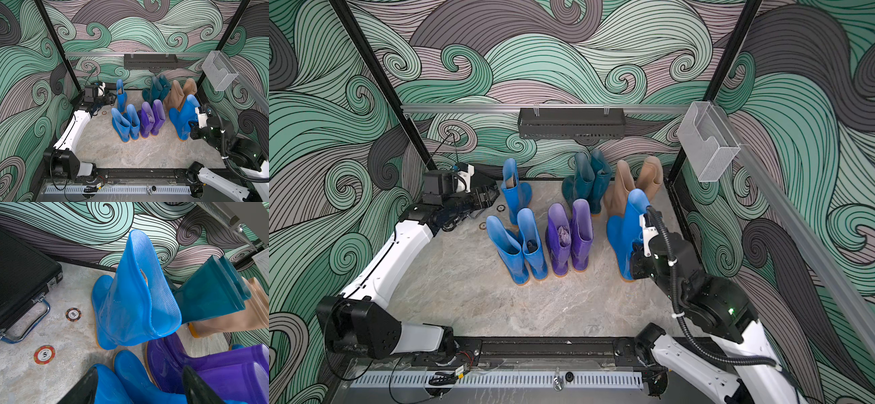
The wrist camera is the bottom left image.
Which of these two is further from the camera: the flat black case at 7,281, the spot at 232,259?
The spot at 232,259.
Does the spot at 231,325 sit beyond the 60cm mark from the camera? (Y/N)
N
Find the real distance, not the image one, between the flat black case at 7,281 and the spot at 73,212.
Best guess: 23.1cm.
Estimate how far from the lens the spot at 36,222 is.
It's 34.0cm away.
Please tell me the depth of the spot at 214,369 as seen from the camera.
The depth is 23.4cm.
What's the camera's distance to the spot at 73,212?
About 33.3cm.
